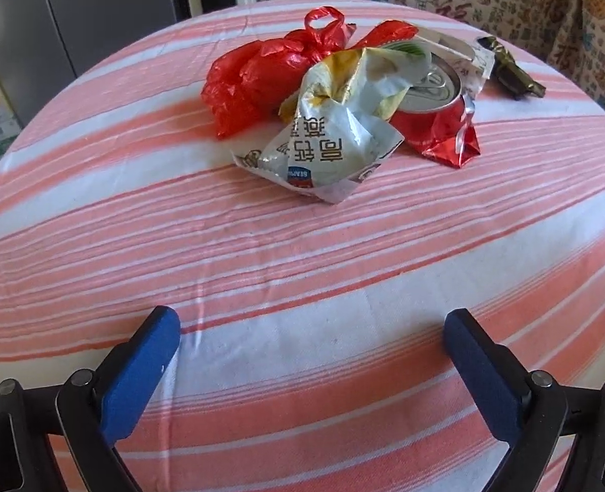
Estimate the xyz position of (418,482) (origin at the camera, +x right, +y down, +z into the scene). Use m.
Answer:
(0.037, 0.079, 0.077)

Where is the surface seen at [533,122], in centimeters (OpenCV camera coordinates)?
(17.8, -9.1, 17.9)

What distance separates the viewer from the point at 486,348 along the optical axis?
0.077m

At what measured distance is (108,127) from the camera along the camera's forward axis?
0.179 m

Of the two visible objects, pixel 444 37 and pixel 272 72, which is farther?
pixel 444 37

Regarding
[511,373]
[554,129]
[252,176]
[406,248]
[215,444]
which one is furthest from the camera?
[554,129]

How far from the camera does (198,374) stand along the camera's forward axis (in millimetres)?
101

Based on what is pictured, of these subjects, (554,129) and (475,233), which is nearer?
(475,233)

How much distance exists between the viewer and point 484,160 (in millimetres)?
155

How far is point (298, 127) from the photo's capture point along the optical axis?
113 millimetres

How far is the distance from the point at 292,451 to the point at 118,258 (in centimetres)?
10.7

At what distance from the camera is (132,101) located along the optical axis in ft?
0.641

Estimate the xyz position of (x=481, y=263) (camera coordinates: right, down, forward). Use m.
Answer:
(0.077, 0.009, 0.120)

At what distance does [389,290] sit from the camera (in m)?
0.116

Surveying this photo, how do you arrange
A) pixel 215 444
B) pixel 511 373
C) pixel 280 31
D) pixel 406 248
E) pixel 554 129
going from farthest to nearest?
1. pixel 280 31
2. pixel 554 129
3. pixel 406 248
4. pixel 215 444
5. pixel 511 373

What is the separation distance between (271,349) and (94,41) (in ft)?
3.763

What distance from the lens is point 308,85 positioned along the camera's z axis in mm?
111

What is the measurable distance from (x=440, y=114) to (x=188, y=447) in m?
0.178

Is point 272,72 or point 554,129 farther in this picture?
point 554,129

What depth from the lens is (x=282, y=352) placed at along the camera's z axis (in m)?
0.105

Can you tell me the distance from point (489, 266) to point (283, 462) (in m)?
0.111

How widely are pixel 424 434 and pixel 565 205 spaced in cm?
14.9

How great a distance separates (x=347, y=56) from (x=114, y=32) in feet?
3.365
